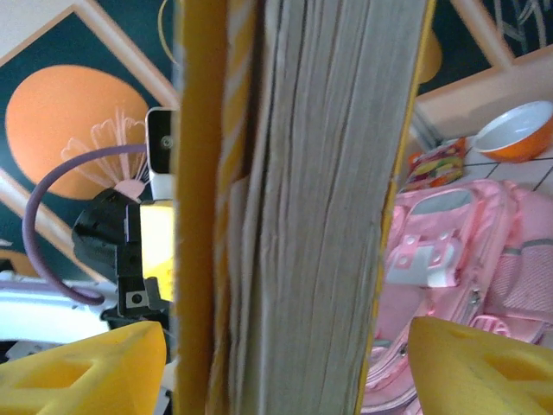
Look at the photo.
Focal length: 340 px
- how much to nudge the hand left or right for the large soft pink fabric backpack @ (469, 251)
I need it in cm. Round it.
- right 23 cm
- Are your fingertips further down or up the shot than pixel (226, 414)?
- up
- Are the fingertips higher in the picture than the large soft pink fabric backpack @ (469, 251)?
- no
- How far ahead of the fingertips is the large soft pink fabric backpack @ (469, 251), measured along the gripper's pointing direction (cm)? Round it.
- 27 cm
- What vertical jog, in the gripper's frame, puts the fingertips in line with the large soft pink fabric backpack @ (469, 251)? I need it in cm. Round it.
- down 15 cm
